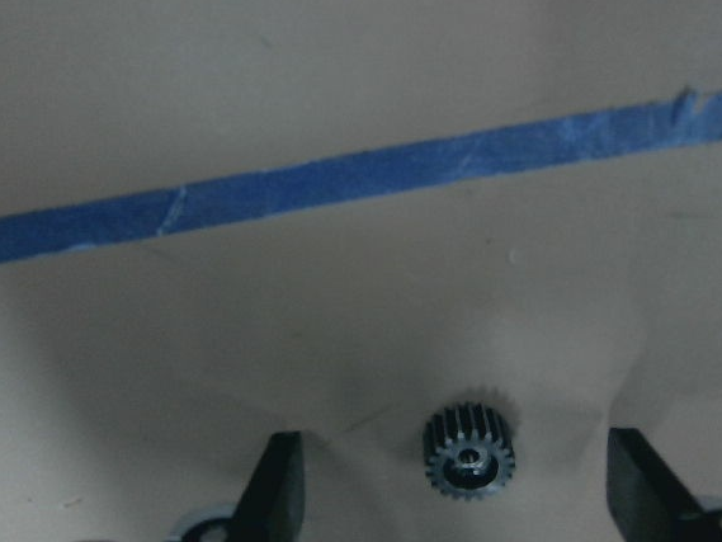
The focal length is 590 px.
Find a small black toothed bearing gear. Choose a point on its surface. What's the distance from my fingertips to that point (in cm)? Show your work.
Where the fingertips would meet: pixel (452, 450), depth ≈ 16.0 cm
Small black toothed bearing gear: pixel (467, 437), depth ≈ 13.8 cm
Ahead = object depth - fingertip depth = 13.8 - 16.0 = -2.2 cm
Right of the fingertips ≈ 0.2 cm
Down from the fingertips ≈ -1.1 cm
Total distance = √(ahead² + right² + down²) = √((-2.2)² + 0.2² + (-1.1)²) = 2.5 cm
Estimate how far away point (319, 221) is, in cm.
12.4
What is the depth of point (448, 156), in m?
0.12
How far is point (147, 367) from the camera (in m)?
0.14
